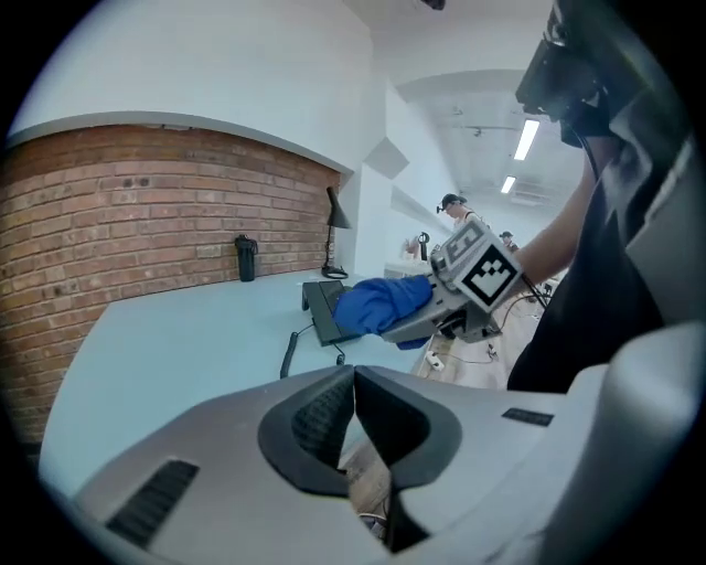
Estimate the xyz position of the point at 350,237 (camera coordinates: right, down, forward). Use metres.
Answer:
(-0.025, -0.290, 1.094)

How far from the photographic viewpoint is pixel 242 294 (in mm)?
561

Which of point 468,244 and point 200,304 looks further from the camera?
point 200,304

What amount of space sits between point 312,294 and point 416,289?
0.957ft

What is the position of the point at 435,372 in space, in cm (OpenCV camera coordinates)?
(67.7, 76.3, 121.2)

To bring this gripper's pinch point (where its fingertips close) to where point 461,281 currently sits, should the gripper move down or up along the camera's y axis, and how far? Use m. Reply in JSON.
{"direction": "up", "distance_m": 0.052}

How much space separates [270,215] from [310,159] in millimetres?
425

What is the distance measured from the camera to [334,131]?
78.4 centimetres

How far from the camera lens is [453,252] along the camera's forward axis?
0.581ft

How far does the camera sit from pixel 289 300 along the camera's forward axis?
22.09 inches

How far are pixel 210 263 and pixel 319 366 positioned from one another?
2.234 ft

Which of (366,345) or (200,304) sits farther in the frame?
(200,304)

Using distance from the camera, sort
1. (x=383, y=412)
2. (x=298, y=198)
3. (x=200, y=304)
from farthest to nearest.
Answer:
1. (x=298, y=198)
2. (x=200, y=304)
3. (x=383, y=412)

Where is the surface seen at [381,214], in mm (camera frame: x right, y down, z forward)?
(209, -511, 1222)

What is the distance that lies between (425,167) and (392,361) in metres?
2.302

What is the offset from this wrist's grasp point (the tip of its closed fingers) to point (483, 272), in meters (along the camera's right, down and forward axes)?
(0.123, -0.063, 0.034)

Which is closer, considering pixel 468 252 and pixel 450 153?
pixel 468 252

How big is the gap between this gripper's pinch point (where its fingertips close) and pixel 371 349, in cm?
26.7

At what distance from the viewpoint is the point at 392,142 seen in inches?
35.79

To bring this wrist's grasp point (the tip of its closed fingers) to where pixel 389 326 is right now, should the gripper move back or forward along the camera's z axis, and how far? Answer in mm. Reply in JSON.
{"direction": "forward", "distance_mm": 101}

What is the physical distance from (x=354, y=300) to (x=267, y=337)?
264 mm

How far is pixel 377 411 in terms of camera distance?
0.079 metres

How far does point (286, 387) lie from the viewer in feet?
0.239

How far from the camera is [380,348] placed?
0.361 m

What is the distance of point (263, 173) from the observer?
0.671 meters

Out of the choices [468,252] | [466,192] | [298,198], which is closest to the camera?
[468,252]
